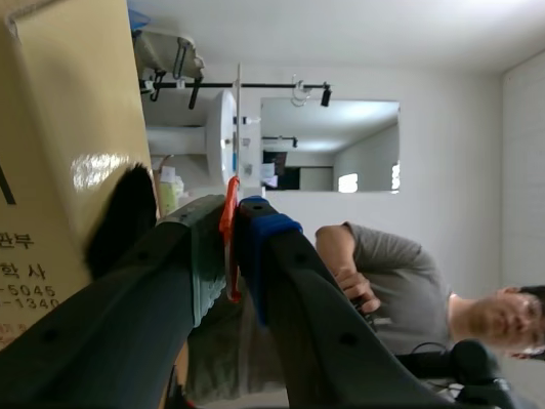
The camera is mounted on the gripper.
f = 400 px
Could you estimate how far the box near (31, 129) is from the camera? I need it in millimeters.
118 mm

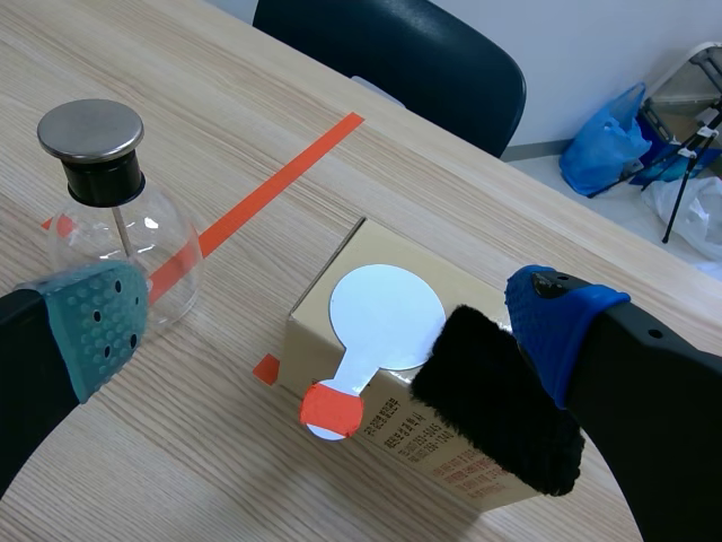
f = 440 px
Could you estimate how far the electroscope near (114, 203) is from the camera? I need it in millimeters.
250 mm

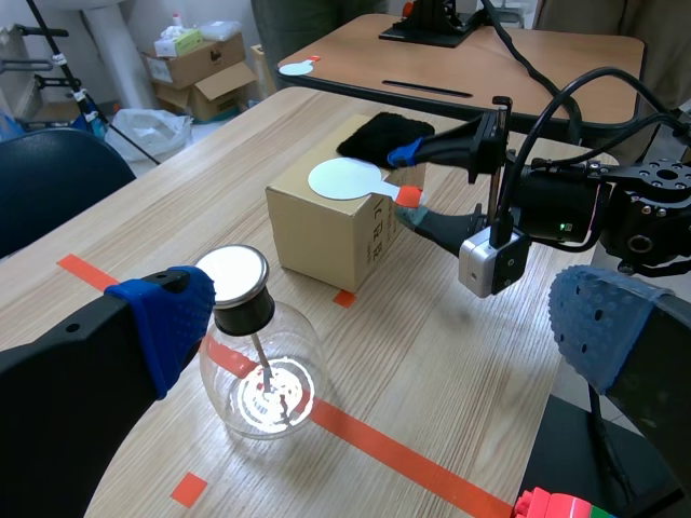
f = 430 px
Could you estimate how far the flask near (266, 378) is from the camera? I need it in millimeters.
292 mm

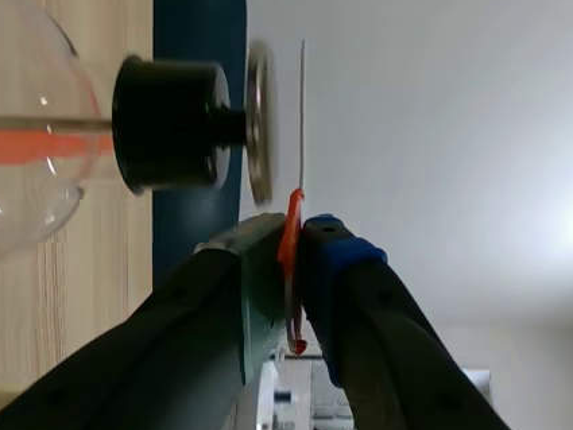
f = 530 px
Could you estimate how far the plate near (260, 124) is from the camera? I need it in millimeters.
147 mm

